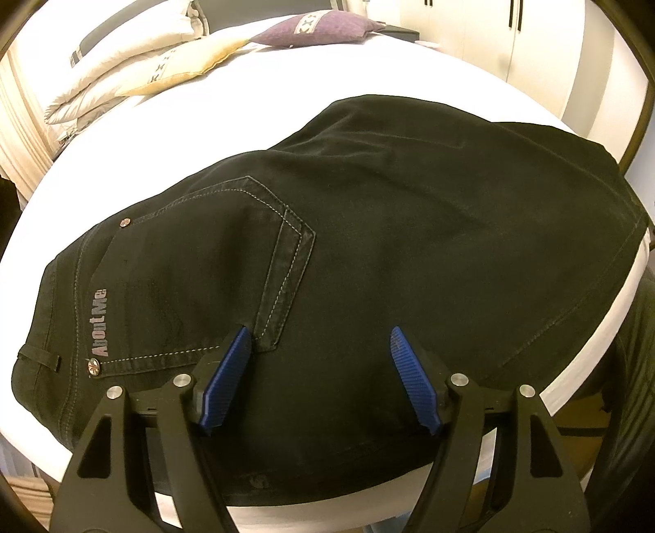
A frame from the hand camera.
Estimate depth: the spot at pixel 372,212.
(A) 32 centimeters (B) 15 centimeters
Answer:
(B) 15 centimeters
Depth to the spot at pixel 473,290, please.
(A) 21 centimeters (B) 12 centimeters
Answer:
(B) 12 centimeters
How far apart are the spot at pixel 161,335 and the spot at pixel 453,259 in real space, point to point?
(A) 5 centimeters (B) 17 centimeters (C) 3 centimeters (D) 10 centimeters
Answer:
(B) 17 centimeters
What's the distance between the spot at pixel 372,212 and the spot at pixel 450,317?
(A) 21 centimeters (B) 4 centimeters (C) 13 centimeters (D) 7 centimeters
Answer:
(D) 7 centimeters
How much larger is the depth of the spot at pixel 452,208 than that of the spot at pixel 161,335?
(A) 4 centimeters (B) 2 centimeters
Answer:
(B) 2 centimeters
